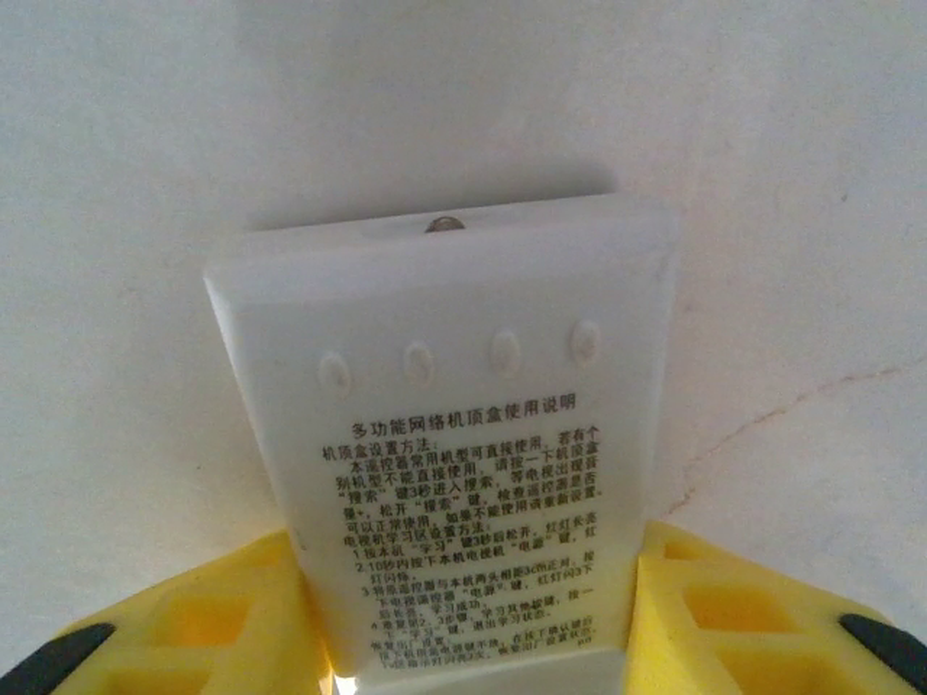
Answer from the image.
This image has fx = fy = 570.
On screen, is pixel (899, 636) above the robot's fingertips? no
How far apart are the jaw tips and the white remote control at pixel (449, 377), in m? approximately 0.047 m
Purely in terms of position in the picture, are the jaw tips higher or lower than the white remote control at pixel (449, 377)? lower
